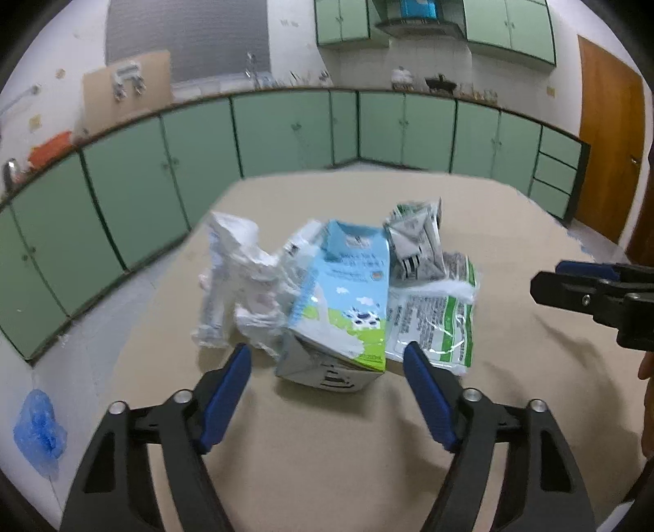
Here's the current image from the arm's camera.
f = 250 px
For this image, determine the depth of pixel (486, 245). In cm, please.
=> 23.4 centimetres
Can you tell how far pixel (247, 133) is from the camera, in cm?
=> 126.3 centimetres
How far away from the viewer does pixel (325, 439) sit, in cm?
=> 10.6 centimetres
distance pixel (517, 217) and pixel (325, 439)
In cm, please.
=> 38.3 centimetres
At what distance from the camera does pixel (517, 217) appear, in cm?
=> 29.0 centimetres
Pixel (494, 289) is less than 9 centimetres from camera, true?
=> no
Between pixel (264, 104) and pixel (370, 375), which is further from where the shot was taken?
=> pixel (264, 104)
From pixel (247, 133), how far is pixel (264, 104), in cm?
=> 23.1 centimetres
